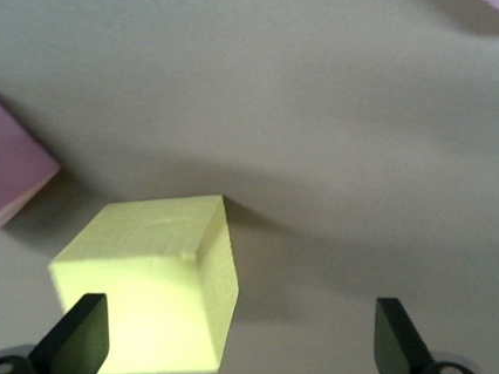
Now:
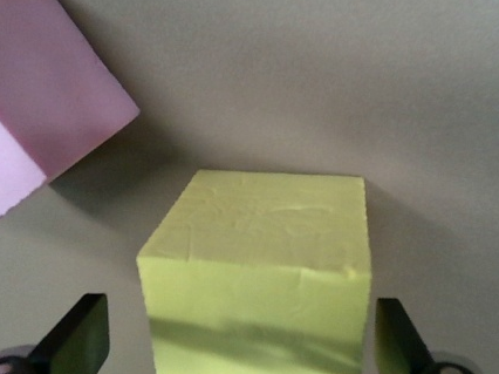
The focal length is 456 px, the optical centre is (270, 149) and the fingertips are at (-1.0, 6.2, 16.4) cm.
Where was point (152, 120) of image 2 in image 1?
[73, 172]
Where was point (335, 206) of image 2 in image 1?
[193, 216]
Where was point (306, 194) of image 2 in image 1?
[177, 210]
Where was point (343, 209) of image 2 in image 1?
[198, 217]
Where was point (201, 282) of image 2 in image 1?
[92, 274]
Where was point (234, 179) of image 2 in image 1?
[131, 207]
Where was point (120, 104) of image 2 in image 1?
[45, 164]
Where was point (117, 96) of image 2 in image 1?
[43, 158]
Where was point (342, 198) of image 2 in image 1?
[200, 210]
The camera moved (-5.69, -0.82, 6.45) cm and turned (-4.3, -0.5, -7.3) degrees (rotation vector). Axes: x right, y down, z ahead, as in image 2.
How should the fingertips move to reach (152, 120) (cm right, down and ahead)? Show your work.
Same point in image 1: (73, 172)
Lens distortion: small
Corrected for the turn = (73, 172) rotated by (4.3, 0.5, 7.3) degrees = (78, 113)
Disparity in x = 78 − 152 = -74 px
Pixels from centre = 78 − 270 = -192 px
Depth = (focal length × move right − pixels from centre × move ahead) ÷ disparity = (456 × (-5.69) − (-192) × 6.45) ÷ (-74) = (-2594.64 − (-1238.4)) ÷ (-74) = -1356.24 ÷ (-74) = 18.3 cm
Right of the camera = (x − centre x) × depth ÷ focal length = (152 − 270) × 18.3 ÷ 456 = -4.7 cm
Down from the camera = (y − centre y) × depth ÷ focal length = (120 − 149) × 18.3 ÷ 456 = -1.2 cm
Offset = (right, down, depth) − fingertips = (-4.7, -1.2, 18.3) − (-1.0, 6.2, 16.4) = (-3.7, -7.4, 1.9) cm
Between the fingers? no
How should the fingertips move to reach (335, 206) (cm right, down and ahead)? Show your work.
Same point in image 1: (193, 216)
Lens distortion: small
Corrected for the turn = (193, 216) rotated by (4.3, 0.5, 7.3) degrees = (192, 171)
Disparity in x = 192 − 335 = -143 px
Pixels from centre = 192 − 270 = -78 px
Depth = (focal length × move right − pixels from centre × move ahead) ÷ disparity = (456 × (-5.69) − (-78) × 6.45) ÷ (-143) = (-2594.64 − (-503.1)) ÷ (-143) = -2091.54 ÷ (-143) = 14.6 cm
Right of the camera = (x − centre x) × depth ÷ focal length = (335 − 270) × 14.6 ÷ 456 = 2.1 cm
Down from the camera = (y − centre y) × depth ÷ focal length = (206 − 149) × 14.6 ÷ 456 = 1.8 cm
Offset = (right, down, depth) − fingertips = (2.1, 1.8, 14.6) − (-1.0, 6.2, 16.4) = (3.1, -4.4, -1.8) cm
Between the fingers? no
